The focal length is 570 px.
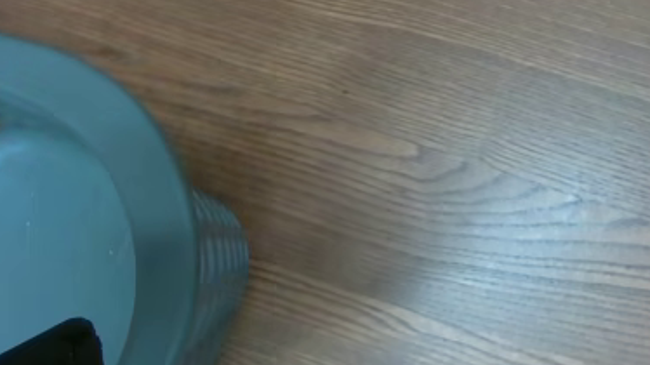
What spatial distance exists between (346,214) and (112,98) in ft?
0.932

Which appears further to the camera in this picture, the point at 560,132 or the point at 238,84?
the point at 238,84

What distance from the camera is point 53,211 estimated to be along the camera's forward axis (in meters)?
0.455

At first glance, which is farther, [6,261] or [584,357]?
[6,261]

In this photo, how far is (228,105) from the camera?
18.25 inches

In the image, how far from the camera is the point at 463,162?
0.435 metres

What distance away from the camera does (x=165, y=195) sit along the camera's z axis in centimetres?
17.1

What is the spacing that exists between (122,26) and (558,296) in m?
0.411

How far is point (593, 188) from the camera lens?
420mm

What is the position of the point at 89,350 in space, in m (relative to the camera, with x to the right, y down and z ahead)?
(-0.038, 0.027, 0.098)

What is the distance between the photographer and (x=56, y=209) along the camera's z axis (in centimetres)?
45.5

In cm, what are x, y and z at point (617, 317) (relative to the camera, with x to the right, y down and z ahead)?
(22.3, 10.3, 41.1)

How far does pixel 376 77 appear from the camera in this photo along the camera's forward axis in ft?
1.474

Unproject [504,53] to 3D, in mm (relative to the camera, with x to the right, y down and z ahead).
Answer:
(145, -104, 437)

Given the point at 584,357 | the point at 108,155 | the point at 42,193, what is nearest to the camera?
the point at 108,155

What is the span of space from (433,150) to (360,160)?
5.8 centimetres

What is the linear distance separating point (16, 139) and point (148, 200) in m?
0.339

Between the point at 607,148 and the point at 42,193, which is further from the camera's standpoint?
the point at 42,193

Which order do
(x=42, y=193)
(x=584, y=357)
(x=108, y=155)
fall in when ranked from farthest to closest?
(x=42, y=193)
(x=584, y=357)
(x=108, y=155)

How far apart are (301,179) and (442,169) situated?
0.364 feet

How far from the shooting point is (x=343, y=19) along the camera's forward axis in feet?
1.498

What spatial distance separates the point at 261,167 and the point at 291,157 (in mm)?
25

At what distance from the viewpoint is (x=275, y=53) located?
46.2cm
